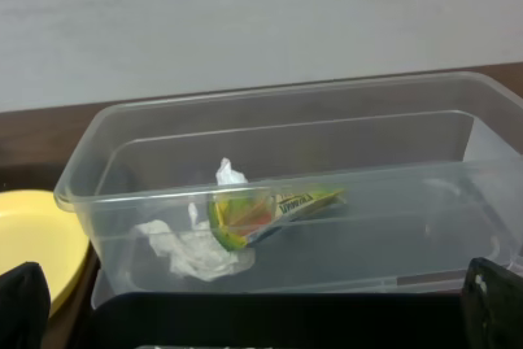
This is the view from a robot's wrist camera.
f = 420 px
Measured along the approach axis, the fingertips are short of the yellow plate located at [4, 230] by 0.241 m.
The yellow plate is positioned to the gripper's left.
